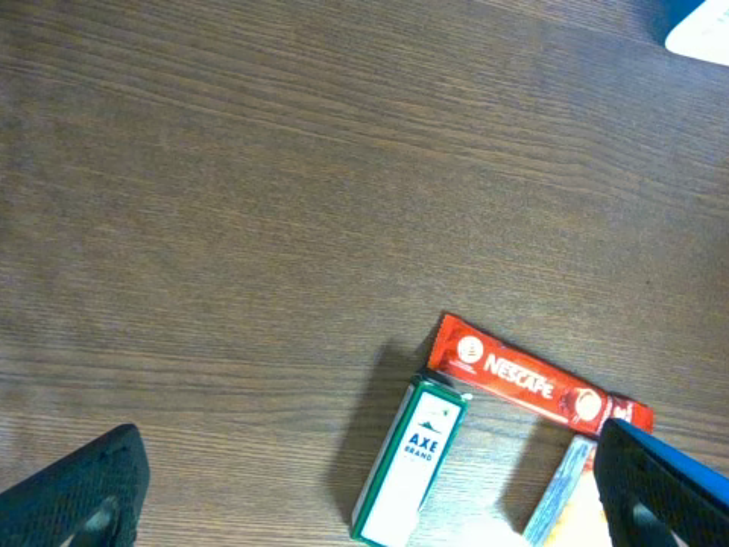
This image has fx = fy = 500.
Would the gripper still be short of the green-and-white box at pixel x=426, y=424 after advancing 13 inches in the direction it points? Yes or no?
no

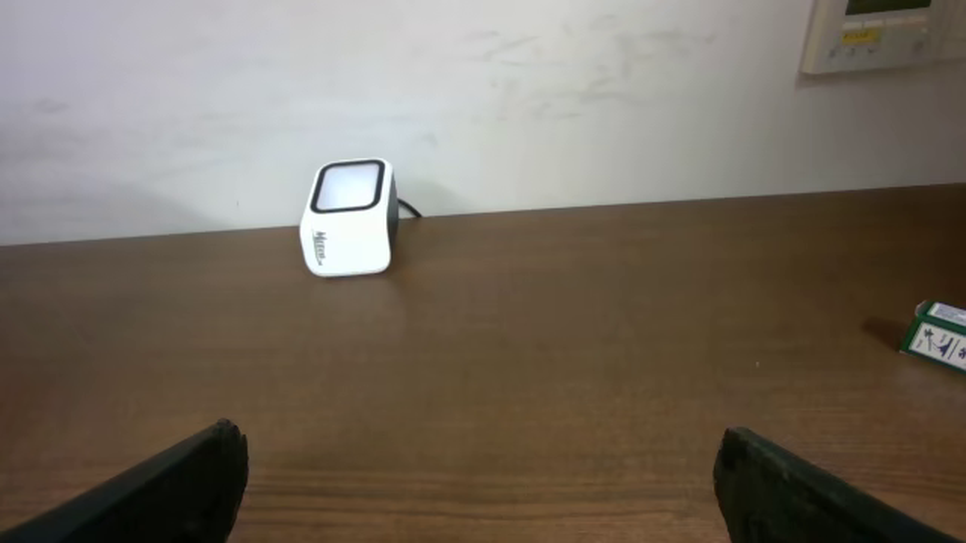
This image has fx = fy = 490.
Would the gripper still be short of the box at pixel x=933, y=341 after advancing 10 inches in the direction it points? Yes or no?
no

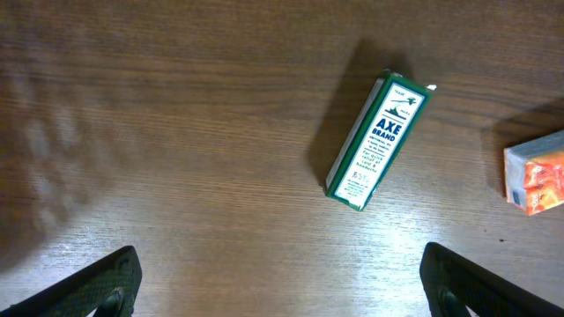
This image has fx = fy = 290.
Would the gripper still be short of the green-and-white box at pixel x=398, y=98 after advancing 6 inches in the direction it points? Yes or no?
no

